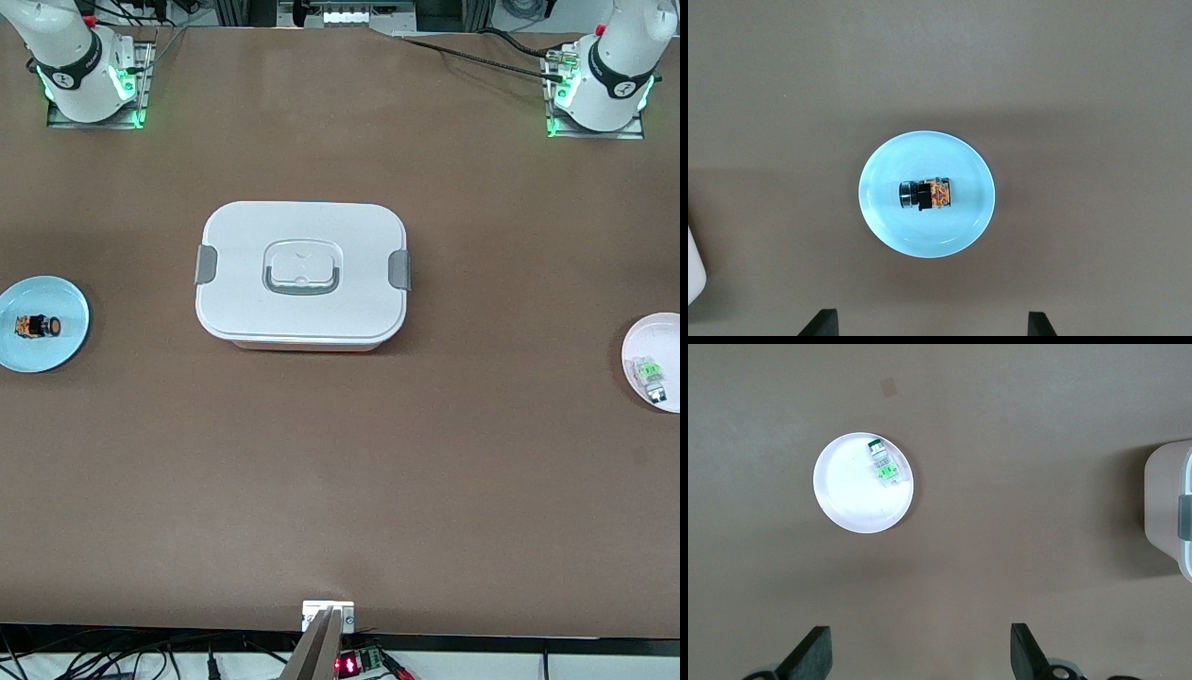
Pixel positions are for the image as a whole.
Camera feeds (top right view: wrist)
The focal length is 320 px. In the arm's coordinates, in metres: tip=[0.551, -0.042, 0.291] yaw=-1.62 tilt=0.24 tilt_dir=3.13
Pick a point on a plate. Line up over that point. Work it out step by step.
Plate: at (957, 233)
Going straight down, the gripper lands at: (945, 170)
Offset right in the image ≈ 0.017 m
Offset up in the image ≈ -0.095 m
Image right, in the arm's axes = (cos(yaw), sin(yaw)) = (cos(-1.62), sin(-1.62)) = (-0.049, -0.999)
Image up, in the arm's axes = (-sin(yaw), cos(yaw)) = (0.999, -0.049)
Move = offset right × image right + offset up × image up = 0.017 × (-0.049, -0.999) + (-0.095) × (0.999, -0.049) = (-0.096, -0.012) m
New position = tip + move = (0.551, -0.042) + (-0.096, -0.012) = (0.455, -0.054) m
Distance to move = √((-0.096)² + (-0.012)²) = 0.097 m
Lined up before moving (within 0.02 m)? 0.097 ≥ 0.02, so no
